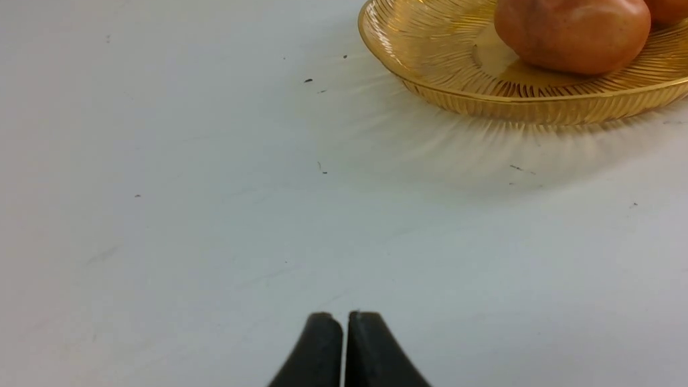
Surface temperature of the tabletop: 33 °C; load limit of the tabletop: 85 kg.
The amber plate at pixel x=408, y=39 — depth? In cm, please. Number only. 41.2
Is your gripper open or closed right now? My gripper looks closed or almost closed, with just a thin gap between its fingertips.
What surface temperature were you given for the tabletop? The tabletop's surface temperature is given as 33 °C.
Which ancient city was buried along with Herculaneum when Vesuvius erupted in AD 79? Pompeii
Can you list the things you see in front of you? I see a ribbed amber dish holding reddish-orange rounded objects, a pale marked tabletop, and the dark tips of my gripper.
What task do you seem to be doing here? I may be putting things on a dish or taking them off it, but my gripper holds nothing, so the exact task isn't clear.
